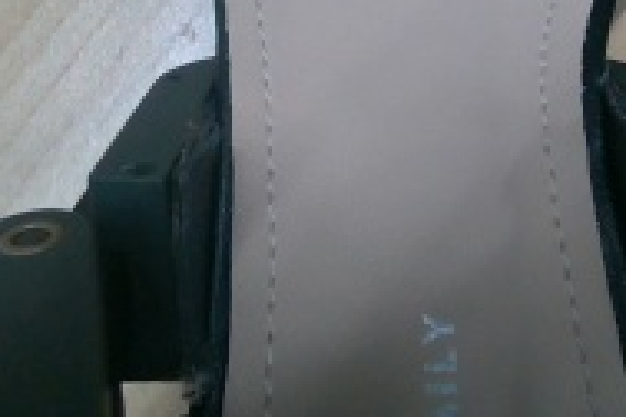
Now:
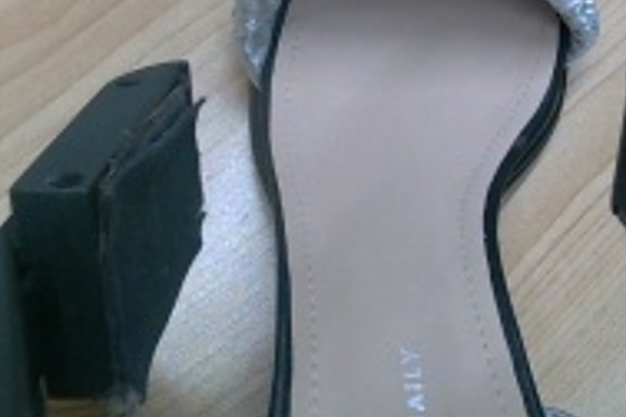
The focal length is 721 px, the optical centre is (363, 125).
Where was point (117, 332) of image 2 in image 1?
on the gripper
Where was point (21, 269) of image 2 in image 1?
on the gripper
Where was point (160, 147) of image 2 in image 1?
on the gripper
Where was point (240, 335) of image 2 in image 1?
out of view
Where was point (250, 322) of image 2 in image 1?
out of view
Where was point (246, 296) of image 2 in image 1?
hidden
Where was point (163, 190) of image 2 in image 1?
on the gripper
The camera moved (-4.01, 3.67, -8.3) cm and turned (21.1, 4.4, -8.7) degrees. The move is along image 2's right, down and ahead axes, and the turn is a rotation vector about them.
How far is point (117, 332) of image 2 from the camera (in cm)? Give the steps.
Same point in image 1: it moves with the camera, so can't triangulate
Depth: about 7.7 cm
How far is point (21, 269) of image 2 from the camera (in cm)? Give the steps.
Same point in image 1: it moves with the camera, so can't triangulate
Depth: about 7.2 cm
